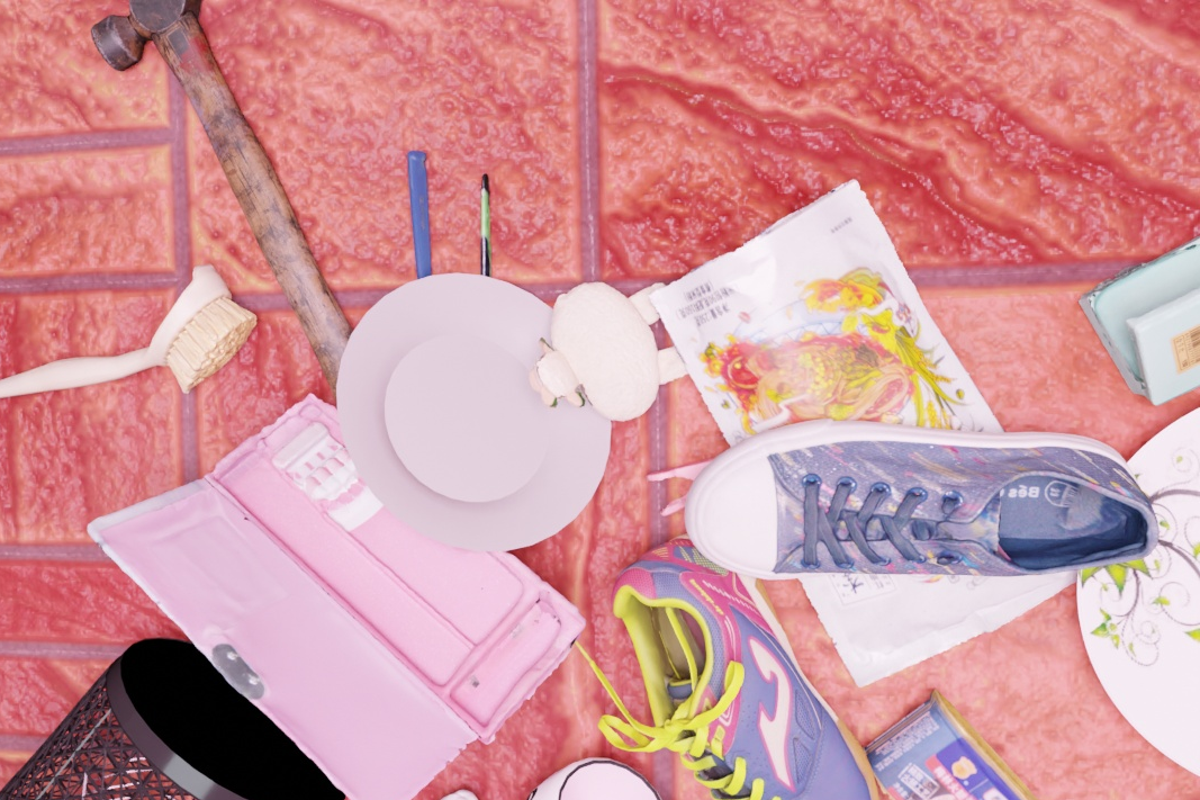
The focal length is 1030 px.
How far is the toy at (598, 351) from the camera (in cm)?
62.2
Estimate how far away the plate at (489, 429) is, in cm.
62.0
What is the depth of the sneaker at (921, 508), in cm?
54.1
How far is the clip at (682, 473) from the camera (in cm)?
63.3
